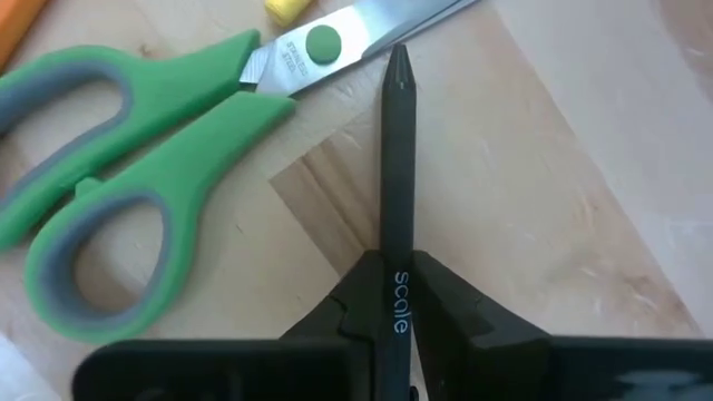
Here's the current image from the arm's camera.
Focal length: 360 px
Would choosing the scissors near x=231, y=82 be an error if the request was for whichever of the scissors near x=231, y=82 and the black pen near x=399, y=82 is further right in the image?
Yes
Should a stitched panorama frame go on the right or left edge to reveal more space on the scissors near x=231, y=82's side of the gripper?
Left
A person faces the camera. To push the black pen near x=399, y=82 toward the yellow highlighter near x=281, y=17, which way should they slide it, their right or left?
Right
